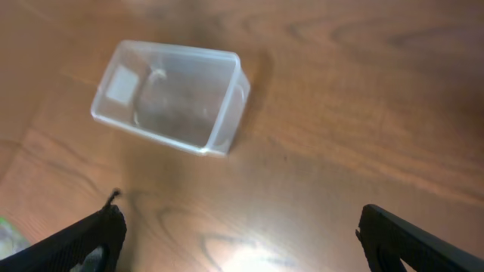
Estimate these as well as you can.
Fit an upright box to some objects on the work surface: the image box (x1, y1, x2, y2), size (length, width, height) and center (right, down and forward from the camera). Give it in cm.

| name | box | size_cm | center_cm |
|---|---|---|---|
| clear plastic container | [91, 41, 250, 156] | [31.0, 19.2, 10.6] | [-14.2, -7.9, 51.6] |

